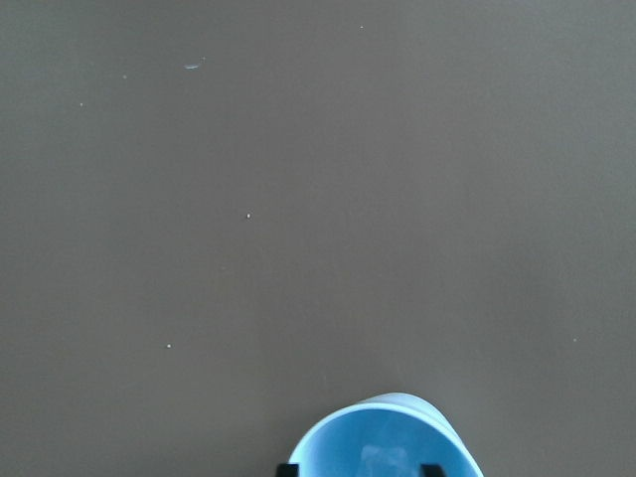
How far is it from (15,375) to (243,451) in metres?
0.167

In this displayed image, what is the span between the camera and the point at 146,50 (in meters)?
0.317

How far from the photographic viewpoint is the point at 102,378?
286 mm

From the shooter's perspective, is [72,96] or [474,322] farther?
[72,96]

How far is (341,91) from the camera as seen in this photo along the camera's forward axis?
0.278 m

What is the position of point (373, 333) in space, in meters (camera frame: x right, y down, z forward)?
(0.029, 0.053, 0.251)

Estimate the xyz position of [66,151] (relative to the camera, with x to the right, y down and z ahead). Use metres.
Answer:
(-0.177, -0.060, 0.320)

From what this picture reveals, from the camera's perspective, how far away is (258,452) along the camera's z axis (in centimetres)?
25.6

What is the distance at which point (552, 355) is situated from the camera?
0.229 meters

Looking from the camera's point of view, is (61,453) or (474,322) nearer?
(474,322)

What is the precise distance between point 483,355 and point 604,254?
0.079m

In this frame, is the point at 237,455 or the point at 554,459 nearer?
the point at 554,459

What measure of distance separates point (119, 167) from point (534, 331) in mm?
270

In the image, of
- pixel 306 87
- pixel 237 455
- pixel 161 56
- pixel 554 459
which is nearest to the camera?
pixel 554 459

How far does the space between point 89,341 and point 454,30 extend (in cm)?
29.3

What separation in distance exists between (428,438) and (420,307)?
0.213ft

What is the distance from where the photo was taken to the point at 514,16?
25.9 centimetres

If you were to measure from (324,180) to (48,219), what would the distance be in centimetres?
19.5

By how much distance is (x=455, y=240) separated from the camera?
24.8cm

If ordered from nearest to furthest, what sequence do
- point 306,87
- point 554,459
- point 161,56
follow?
point 554,459
point 306,87
point 161,56

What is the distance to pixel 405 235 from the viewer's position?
0.255 metres

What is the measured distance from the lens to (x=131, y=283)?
292mm

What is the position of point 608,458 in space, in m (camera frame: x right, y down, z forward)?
(0.137, 0.105, 0.216)
